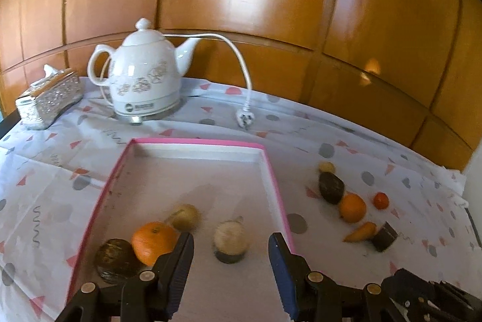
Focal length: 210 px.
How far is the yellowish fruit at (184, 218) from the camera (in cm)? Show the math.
True size ≈ 2.8 cm
Opposite edges: (175, 210), (195, 228)
Apparent size = sqrt((195 - 175)^2 + (228 - 210)^2) = 27 px
Depth = focal length * true size / apparent size = 210 * 2.8 / 27 = 21.8 cm
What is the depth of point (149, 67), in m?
0.291
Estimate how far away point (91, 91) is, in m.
0.437
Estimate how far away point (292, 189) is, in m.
0.268
